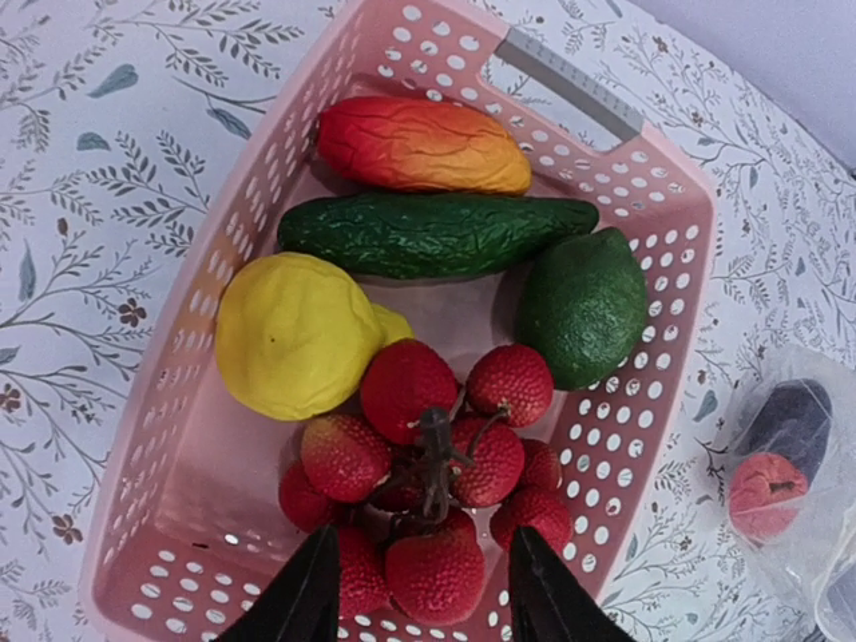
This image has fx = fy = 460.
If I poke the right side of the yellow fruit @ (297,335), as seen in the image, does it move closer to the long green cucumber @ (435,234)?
no
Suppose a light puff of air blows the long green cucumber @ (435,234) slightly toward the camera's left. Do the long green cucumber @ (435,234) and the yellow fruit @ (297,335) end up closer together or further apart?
closer together
